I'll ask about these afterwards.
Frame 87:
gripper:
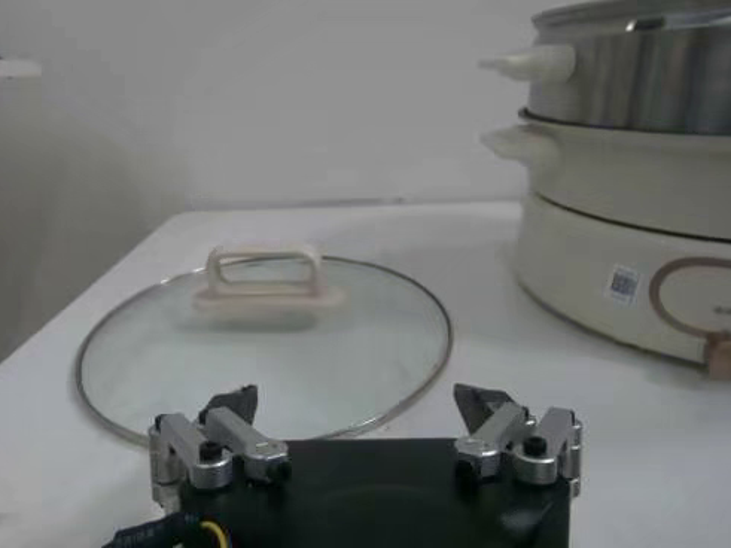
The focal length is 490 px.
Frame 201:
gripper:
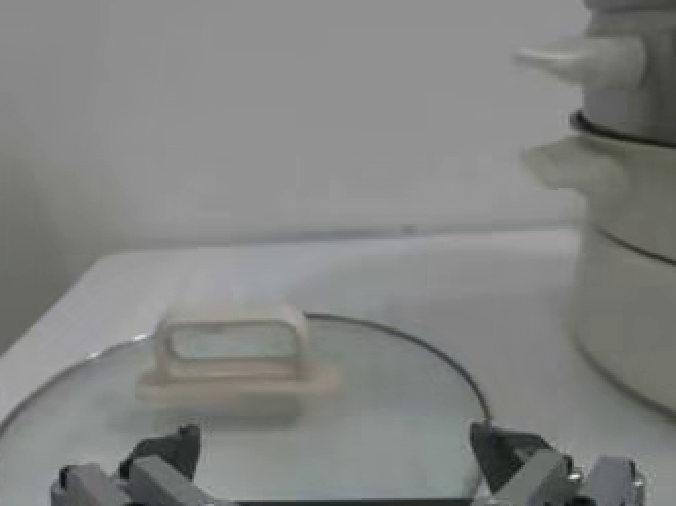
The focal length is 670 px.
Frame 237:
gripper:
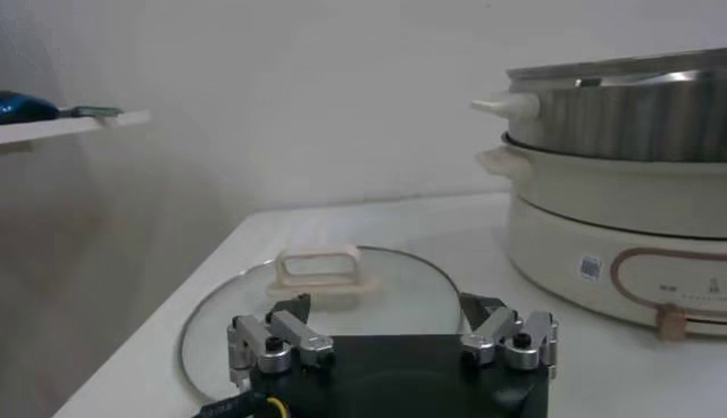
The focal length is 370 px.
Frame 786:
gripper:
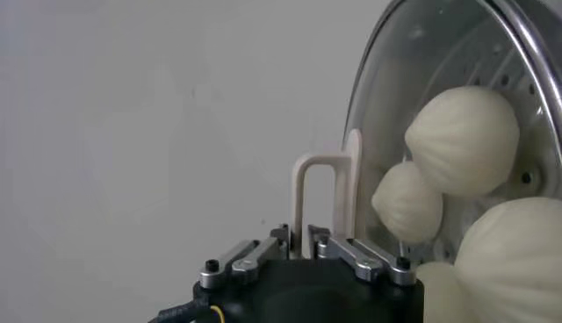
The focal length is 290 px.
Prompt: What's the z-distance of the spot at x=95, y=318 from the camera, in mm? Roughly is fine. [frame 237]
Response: About 851 mm

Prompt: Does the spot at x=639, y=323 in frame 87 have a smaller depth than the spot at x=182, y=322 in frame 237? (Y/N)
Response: Y

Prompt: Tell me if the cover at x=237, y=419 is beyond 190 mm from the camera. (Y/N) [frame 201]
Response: Y

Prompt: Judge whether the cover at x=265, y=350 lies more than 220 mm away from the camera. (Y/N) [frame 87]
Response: Y

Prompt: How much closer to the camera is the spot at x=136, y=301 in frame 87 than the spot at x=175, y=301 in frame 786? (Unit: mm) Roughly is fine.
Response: 94 mm

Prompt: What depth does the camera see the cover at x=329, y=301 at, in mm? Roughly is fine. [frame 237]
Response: About 402 mm

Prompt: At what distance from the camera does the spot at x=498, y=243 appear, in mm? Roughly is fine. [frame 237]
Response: About 506 mm

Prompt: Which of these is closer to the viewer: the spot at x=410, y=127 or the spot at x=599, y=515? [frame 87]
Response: The spot at x=599, y=515

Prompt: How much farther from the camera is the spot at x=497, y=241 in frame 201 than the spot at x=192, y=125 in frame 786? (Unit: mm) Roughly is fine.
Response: 177 mm

